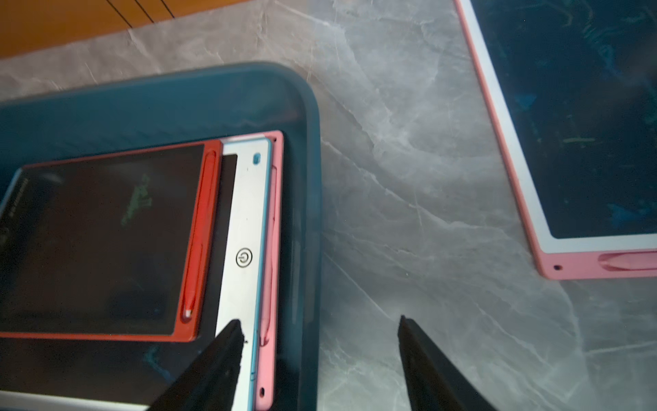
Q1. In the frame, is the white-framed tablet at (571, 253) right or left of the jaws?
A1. right

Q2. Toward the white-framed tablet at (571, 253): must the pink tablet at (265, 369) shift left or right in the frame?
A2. right

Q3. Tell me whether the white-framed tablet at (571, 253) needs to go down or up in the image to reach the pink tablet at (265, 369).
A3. down

